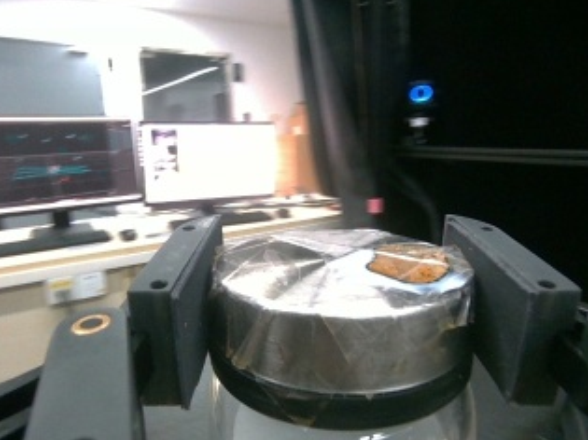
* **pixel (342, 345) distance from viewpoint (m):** 0.07
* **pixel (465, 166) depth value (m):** 1.36
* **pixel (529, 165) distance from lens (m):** 1.16
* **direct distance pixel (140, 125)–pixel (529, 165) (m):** 1.39
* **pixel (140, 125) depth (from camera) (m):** 1.63
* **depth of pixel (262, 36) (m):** 3.48
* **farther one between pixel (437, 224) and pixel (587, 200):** pixel (437, 224)
